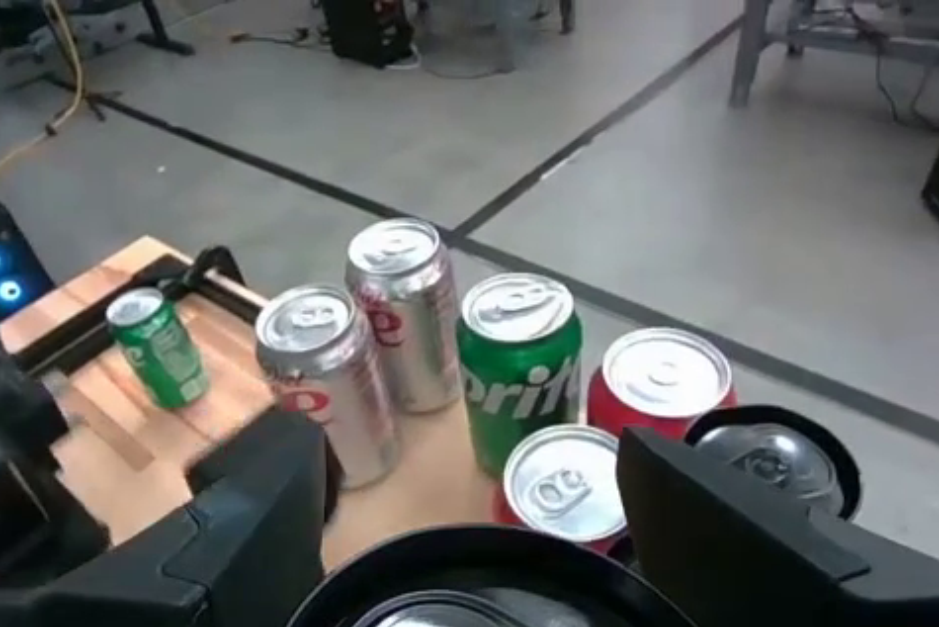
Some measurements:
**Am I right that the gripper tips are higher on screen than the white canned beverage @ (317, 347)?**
no

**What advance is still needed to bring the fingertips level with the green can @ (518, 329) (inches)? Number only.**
8.6

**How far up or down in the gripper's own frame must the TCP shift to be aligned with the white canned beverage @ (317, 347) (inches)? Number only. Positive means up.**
-2.6

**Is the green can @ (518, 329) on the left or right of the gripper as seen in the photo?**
right

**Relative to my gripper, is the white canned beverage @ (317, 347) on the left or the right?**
left

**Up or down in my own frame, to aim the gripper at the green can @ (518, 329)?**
down

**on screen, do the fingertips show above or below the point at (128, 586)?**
above

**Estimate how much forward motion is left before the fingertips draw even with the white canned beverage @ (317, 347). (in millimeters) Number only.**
234

